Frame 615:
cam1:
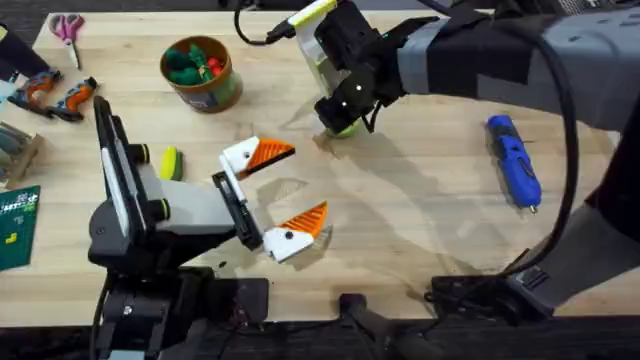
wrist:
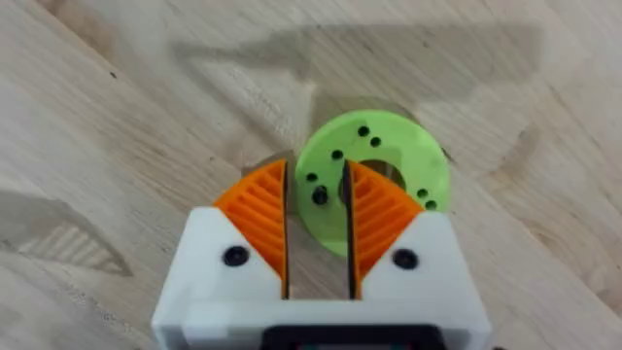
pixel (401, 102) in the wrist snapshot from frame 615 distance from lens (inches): 8.2
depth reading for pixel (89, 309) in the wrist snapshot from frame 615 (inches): 9.4
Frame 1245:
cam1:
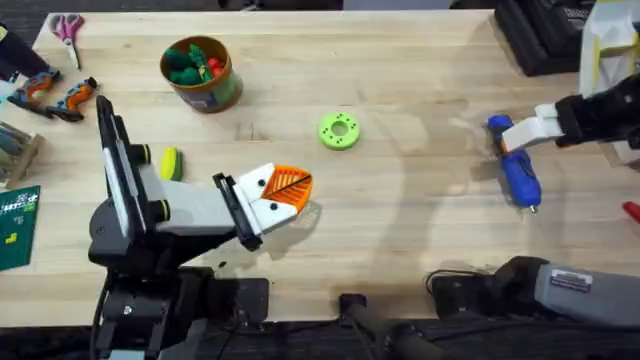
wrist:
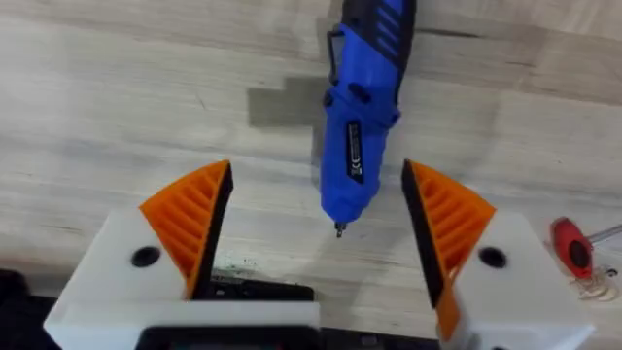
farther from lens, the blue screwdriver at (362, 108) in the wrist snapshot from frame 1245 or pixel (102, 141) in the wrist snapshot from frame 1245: pixel (102, 141) in the wrist snapshot from frame 1245
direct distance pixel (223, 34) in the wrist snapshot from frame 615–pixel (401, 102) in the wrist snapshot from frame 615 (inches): 4.3
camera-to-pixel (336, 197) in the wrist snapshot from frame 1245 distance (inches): 10.9
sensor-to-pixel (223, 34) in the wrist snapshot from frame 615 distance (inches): 7.9
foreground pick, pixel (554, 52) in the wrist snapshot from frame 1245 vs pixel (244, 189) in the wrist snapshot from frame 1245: pixel (554, 52) in the wrist snapshot from frame 1245
